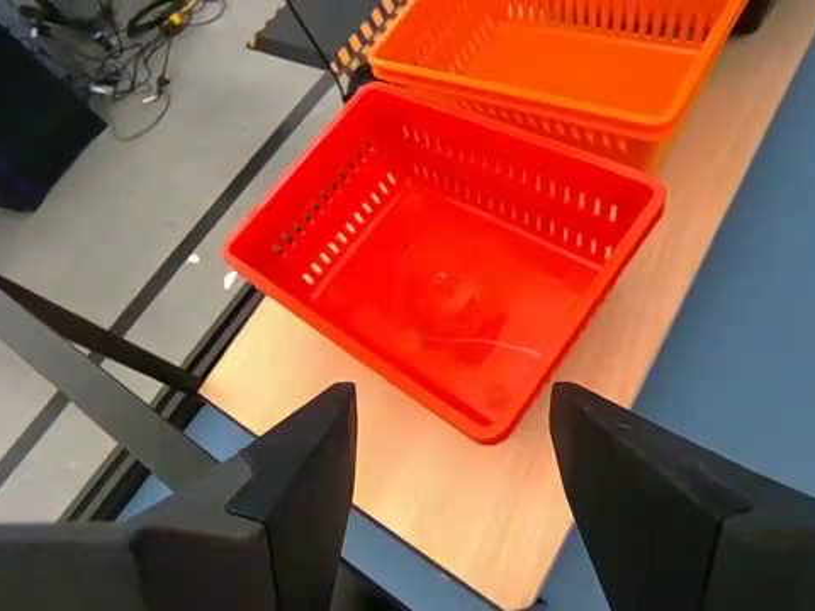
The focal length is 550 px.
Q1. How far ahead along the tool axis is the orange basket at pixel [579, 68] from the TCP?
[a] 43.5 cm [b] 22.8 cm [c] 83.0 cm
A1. b

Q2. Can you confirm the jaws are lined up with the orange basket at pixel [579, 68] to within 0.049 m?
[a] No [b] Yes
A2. a

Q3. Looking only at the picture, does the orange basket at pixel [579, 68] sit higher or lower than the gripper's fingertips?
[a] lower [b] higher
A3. b

